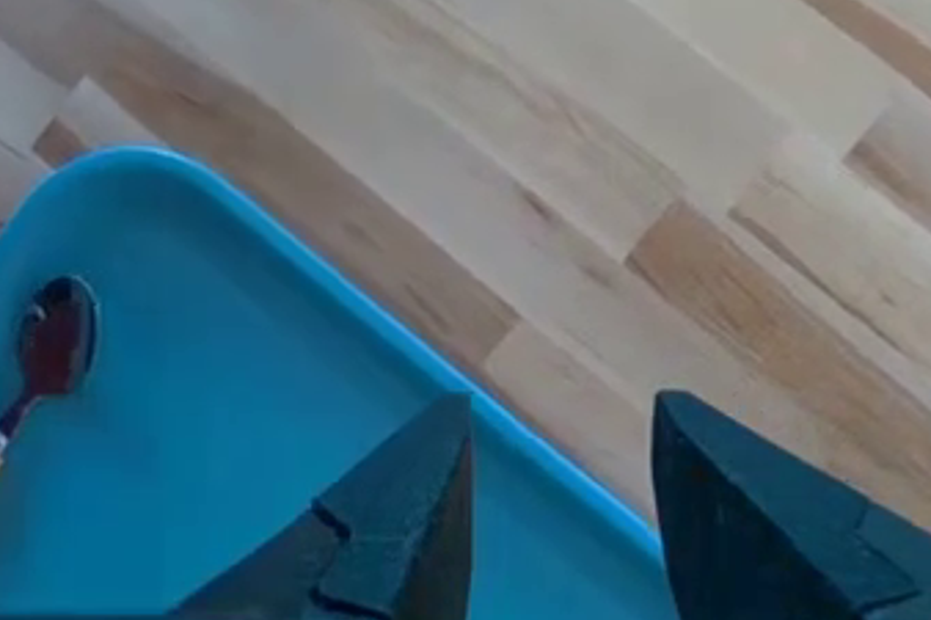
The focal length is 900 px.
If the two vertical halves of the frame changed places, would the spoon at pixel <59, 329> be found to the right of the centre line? Yes.
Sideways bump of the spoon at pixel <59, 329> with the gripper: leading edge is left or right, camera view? Left.
